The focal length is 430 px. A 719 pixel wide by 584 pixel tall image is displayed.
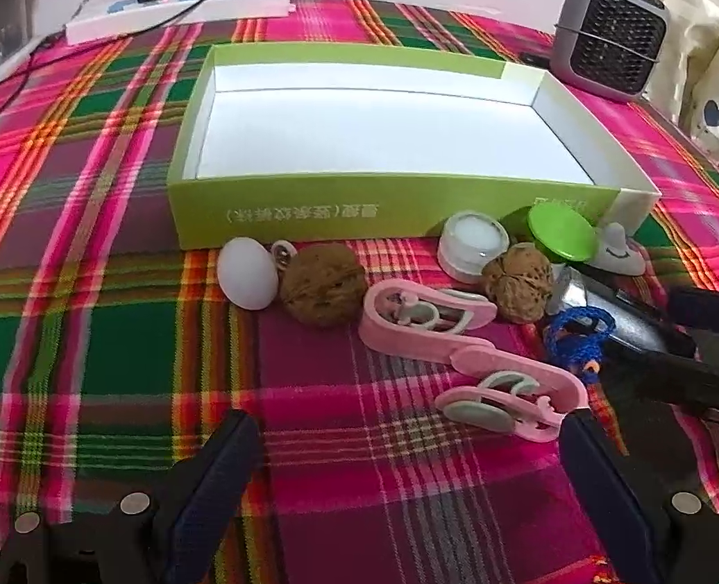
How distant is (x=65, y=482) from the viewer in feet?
0.344

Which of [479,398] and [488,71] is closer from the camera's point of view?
[479,398]

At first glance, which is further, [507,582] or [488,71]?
[488,71]

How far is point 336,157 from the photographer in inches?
8.56

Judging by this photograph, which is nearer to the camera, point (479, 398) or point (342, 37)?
point (479, 398)

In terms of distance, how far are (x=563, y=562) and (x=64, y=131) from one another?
0.345 m

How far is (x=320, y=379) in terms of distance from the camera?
14.1cm

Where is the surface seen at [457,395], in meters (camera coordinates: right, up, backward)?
(0.031, -0.033, -0.131)

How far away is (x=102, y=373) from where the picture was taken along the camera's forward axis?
0.131 m

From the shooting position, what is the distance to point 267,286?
0.142 m

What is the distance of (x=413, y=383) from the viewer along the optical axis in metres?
0.144

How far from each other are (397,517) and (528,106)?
30.7 cm

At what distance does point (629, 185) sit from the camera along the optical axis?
208mm

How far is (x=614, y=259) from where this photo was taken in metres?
0.168

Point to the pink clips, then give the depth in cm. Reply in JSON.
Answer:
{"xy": [464, 342], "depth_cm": 13.7}

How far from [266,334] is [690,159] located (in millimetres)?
433

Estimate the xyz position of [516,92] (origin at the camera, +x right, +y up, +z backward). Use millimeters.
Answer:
(116, 154, -285)

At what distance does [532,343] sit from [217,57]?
24.5 centimetres
